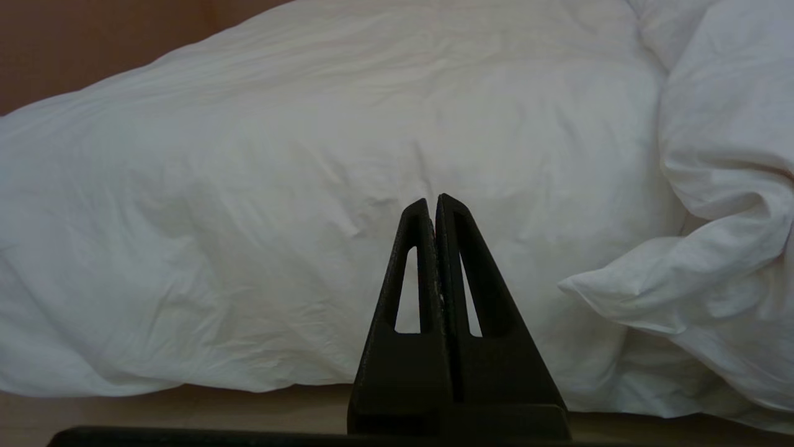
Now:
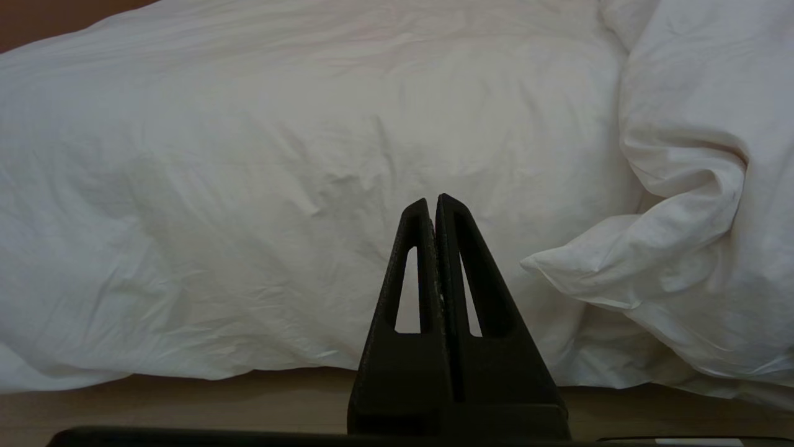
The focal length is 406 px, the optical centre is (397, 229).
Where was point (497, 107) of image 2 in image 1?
[533, 130]
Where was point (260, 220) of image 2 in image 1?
[304, 240]
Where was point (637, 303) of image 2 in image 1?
[683, 328]
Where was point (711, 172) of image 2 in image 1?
[758, 195]
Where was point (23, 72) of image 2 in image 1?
[100, 107]
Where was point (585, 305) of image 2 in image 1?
[627, 329]
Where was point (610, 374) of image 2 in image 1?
[656, 402]
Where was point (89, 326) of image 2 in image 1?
[147, 337]
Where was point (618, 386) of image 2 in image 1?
[665, 415]
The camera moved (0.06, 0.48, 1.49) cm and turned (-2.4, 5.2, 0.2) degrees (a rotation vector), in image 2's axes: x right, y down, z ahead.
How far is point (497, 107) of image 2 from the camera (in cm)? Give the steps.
In image 1: (533, 130)
Lens distortion: small
Corrected for the turn = (533, 130) rotated by (2.4, -5.2, -0.2) degrees = (494, 114)
Disparity in y = 114 - 107 = 7 px, too small to triangulate
Depth by eye ≈ 48.0 cm
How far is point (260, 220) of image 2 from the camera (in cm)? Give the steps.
In image 1: (304, 240)
Lens distortion: small
Corrected for the turn = (304, 240) rotated by (2.4, -5.2, -0.2) degrees = (264, 223)
Disparity in x = 264 - 260 = 4 px, too small to triangulate
Depth by eye ≈ 46.9 cm
